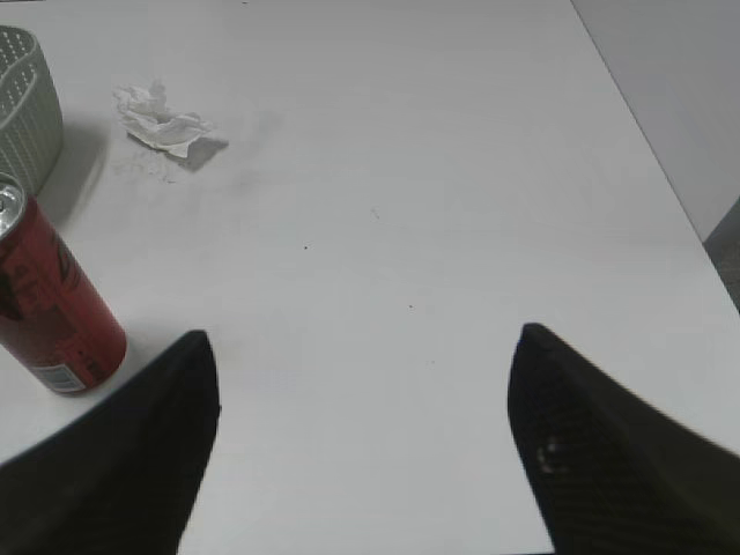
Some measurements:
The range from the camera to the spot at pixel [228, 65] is 58 centimetres.
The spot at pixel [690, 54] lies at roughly 43 centimetres from the camera.
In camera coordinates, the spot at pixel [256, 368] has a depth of 37 centimetres.
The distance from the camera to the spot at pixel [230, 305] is 40 centimetres.
